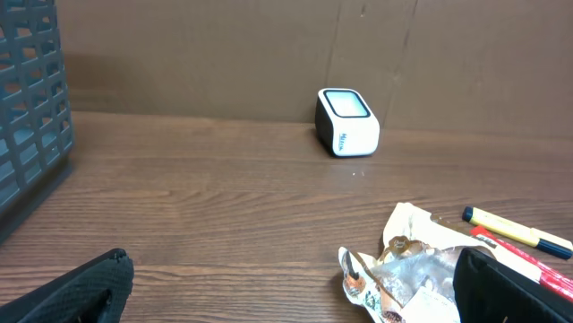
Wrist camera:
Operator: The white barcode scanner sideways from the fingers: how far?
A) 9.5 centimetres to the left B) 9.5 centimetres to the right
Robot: B
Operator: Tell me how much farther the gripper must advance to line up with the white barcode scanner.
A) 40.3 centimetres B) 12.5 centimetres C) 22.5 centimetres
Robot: A
